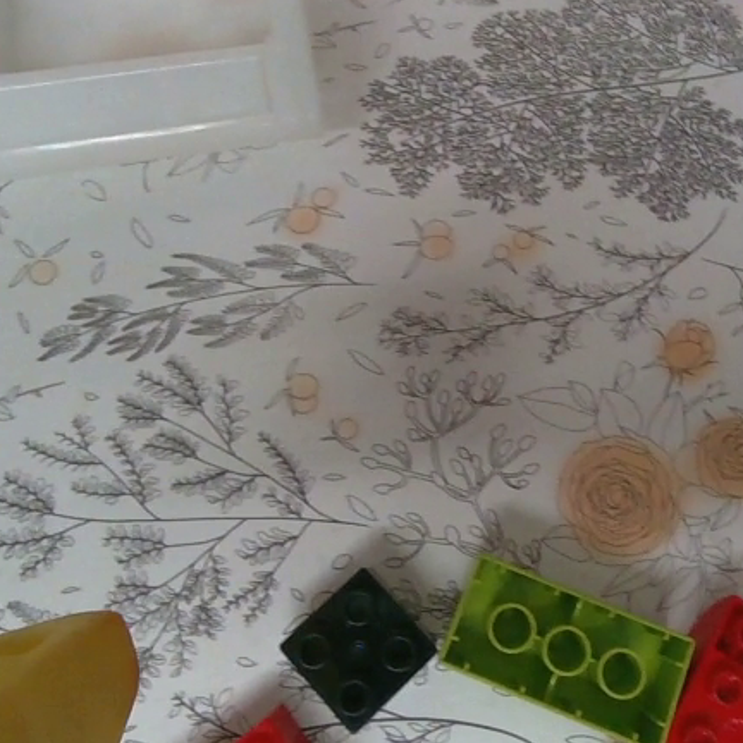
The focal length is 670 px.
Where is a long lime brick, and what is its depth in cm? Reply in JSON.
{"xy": [599, 664], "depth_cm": 18.1}
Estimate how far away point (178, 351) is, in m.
0.222
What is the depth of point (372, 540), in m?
0.209
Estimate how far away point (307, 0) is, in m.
0.258
